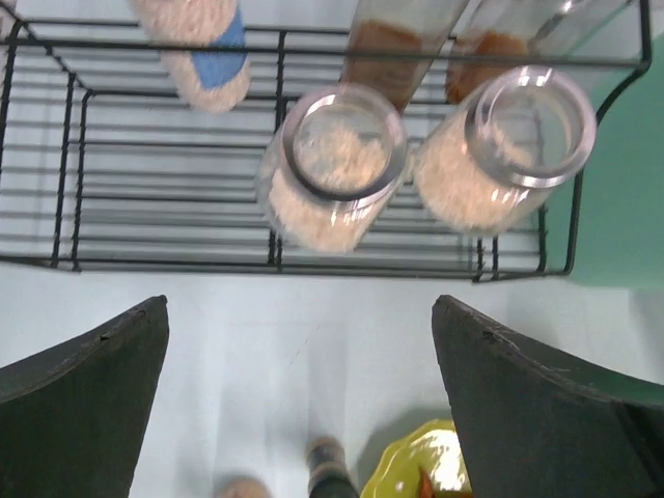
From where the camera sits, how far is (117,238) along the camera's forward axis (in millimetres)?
461

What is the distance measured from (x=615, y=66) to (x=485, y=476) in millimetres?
251

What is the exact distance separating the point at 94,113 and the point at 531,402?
0.515 meters

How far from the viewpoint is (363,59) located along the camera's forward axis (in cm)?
29.8

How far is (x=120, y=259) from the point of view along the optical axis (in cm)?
45.5

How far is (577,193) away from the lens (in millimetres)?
320

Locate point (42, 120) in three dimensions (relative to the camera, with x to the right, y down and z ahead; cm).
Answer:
(-31.7, -14.0, 46.7)

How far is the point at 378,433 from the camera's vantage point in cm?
46.6

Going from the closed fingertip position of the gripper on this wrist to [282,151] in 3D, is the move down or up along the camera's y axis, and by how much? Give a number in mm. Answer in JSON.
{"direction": "up", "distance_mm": 71}

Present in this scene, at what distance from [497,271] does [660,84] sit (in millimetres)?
218

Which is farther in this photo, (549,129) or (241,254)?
(241,254)

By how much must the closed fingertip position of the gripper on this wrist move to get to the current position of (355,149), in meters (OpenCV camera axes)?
(0.023, -0.073, 0.094)

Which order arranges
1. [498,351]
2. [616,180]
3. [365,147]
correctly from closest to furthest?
[498,351] < [365,147] < [616,180]

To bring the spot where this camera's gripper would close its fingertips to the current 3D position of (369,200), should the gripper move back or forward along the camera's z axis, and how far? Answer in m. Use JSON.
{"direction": "forward", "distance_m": 0.090}

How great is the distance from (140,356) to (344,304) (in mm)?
363

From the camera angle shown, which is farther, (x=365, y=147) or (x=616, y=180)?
(x=616, y=180)

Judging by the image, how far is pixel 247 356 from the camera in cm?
46.2

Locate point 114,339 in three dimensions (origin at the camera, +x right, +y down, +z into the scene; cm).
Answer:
(-5.3, 2.2, 10.5)

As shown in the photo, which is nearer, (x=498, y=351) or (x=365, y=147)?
(x=498, y=351)

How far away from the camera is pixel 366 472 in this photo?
46.1cm

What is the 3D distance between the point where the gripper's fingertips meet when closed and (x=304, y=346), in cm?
33.1

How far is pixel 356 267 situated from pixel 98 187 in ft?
0.951

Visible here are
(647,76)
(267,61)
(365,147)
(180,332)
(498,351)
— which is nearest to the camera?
(498,351)

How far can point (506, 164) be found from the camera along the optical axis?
250mm

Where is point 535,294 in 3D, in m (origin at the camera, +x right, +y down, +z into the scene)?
(0.220, 0.049, 0.495)

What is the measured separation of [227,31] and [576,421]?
0.853 feet

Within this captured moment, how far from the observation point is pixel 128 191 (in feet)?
1.529
